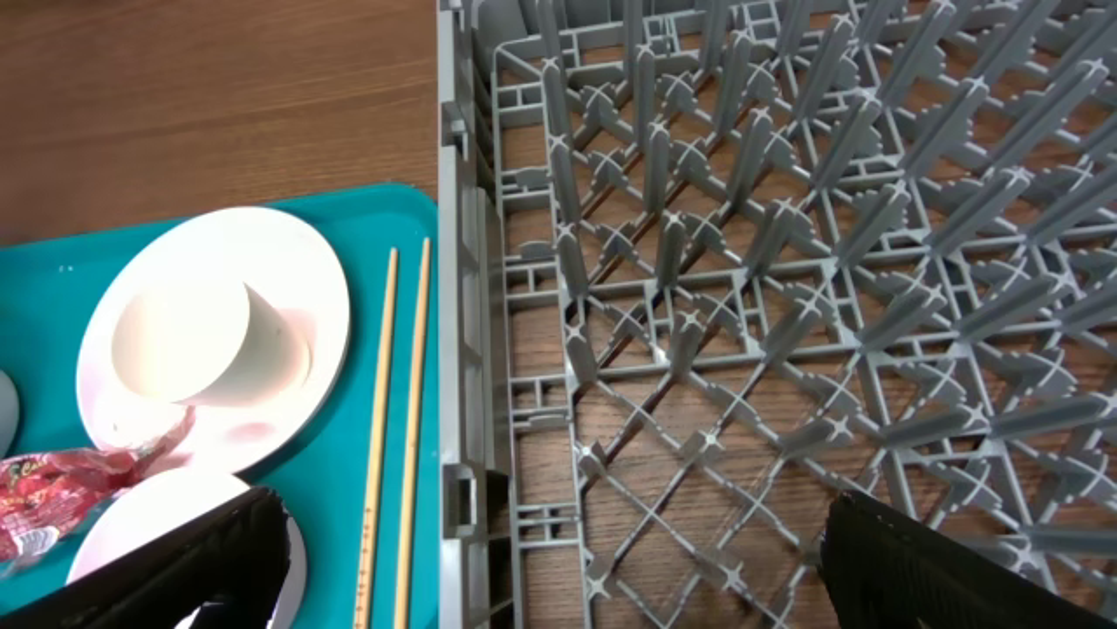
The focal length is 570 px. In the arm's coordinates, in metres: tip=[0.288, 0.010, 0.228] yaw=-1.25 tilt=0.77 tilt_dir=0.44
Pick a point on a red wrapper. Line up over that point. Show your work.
Red wrapper: pixel (63, 481)
Spot straight below the gripper: (602, 514)
Error right in the image ≈ -0.319 m
Error up in the image ≈ 0.013 m
Image right, in the arm's axes = (cos(yaw), sin(yaw)) = (cos(-1.25), sin(-1.25)) = (0.315, -0.949)
Image up, in the arm's axes = (-sin(yaw), cos(yaw)) = (0.949, 0.315)
Move = error right * image right + error up * image up = -0.319 * (0.315, -0.949) + 0.013 * (0.949, 0.315) = (-0.088, 0.307) m
Goal = tip + move = (0.288, 0.010) + (-0.088, 0.307) = (0.200, 0.317) m
Distance to move = sqrt((-0.088)^2 + 0.307^2) = 0.319 m
Lined up before the move (within 0.02 m)? 0.319 >= 0.02, so no
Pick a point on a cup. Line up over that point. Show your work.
Cup: pixel (208, 332)
Spot straight below the gripper: (602, 514)
Error right in the image ≈ -0.197 m
Error up in the image ≈ 0.085 m
Image right, in the arm's axes = (cos(yaw), sin(yaw)) = (cos(-1.25), sin(-1.25)) = (0.315, -0.949)
Image up, in the arm's axes = (-sin(yaw), cos(yaw)) = (0.949, 0.315)
Move = error right * image right + error up * image up = -0.197 * (0.315, -0.949) + 0.085 * (0.949, 0.315) = (0.019, 0.214) m
Goal = tip + move = (0.288, 0.010) + (0.019, 0.214) = (0.307, 0.224) m
Distance to move = sqrt(0.019^2 + 0.214^2) = 0.215 m
Lined up before the move (within 0.02 m)? 0.215 >= 0.02, so no
